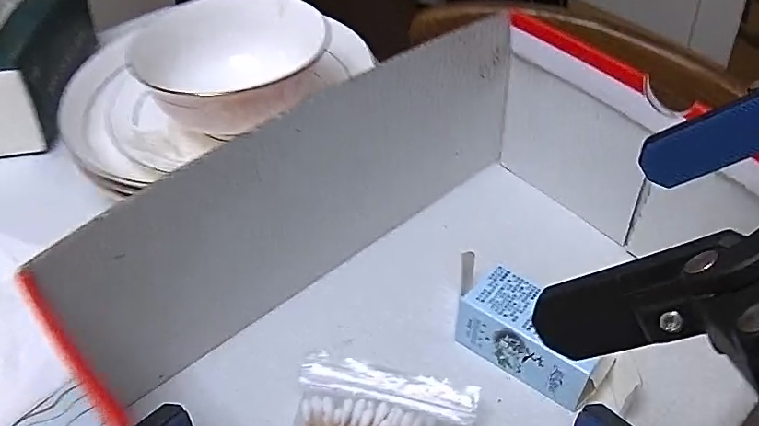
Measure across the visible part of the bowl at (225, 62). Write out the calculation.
Physical span ≈ 10.8 cm
Edges: (147, 88), (330, 31)
Apparent span = sqrt((330 - 147)^2 + (88 - 31)^2) = 192 px
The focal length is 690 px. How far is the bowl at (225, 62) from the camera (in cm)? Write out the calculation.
Distance = focal length * physical span / apparent span = 690 * 10.8 / 192 = 38.8 cm
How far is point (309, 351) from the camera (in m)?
0.334
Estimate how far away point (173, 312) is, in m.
0.300
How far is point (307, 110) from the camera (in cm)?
29.6
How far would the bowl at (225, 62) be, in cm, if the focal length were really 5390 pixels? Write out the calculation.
Distance = focal length * physical span / apparent span = 5390 * 10.8 / 192 = 303.2 cm
